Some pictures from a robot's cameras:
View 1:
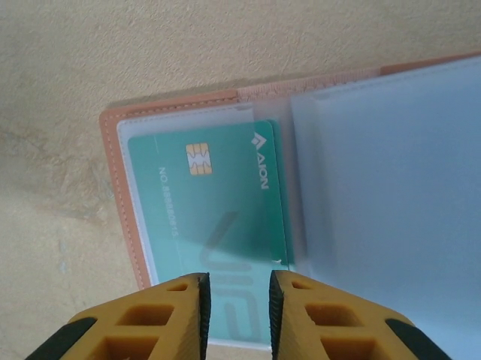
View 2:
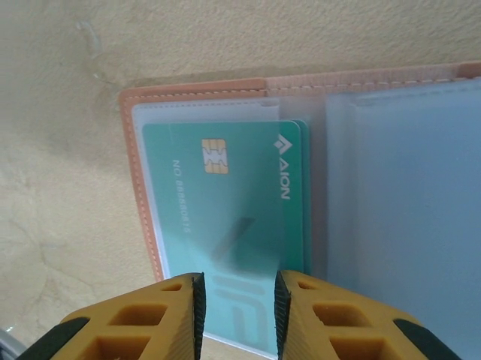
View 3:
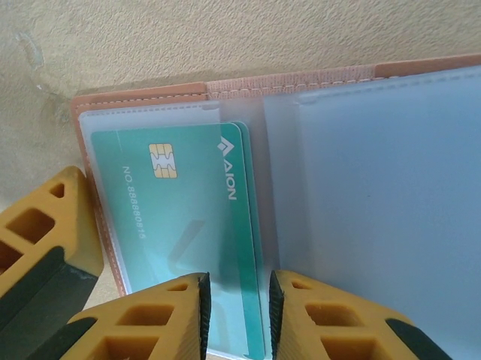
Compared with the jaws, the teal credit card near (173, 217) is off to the left.
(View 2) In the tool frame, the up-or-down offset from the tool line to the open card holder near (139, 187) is 1.2 centimeters up.
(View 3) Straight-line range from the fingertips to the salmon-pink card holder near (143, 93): 7.0 centimeters.
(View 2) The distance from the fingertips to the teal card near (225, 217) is 2.2 centimeters.
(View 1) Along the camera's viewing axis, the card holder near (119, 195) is 12.9 centimeters out.
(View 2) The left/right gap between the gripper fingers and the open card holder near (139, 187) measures 4.3 centimeters to the left.
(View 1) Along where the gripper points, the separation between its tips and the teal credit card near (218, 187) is 2.2 centimeters.
